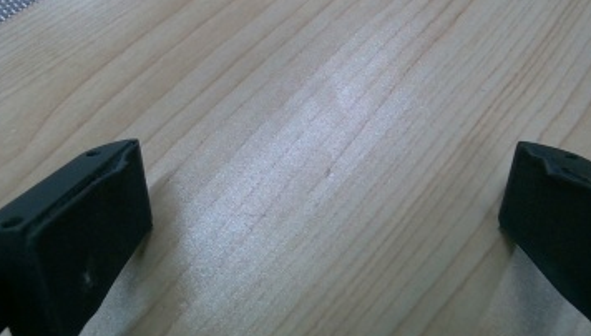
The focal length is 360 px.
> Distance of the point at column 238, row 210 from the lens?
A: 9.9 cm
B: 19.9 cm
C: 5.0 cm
A: 9.9 cm
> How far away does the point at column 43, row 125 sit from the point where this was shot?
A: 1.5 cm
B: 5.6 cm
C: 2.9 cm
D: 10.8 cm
D: 10.8 cm
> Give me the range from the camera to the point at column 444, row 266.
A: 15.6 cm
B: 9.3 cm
B: 9.3 cm
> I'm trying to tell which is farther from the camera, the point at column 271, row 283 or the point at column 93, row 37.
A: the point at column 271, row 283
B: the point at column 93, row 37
B: the point at column 93, row 37
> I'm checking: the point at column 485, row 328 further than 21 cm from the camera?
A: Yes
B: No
B: No
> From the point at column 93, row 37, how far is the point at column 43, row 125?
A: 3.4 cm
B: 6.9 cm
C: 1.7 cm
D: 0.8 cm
A: 3.4 cm
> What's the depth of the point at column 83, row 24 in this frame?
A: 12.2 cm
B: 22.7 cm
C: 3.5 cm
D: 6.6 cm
A: 12.2 cm
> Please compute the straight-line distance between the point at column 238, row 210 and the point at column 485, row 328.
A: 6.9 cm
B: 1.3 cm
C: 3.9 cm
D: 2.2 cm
A: 6.9 cm
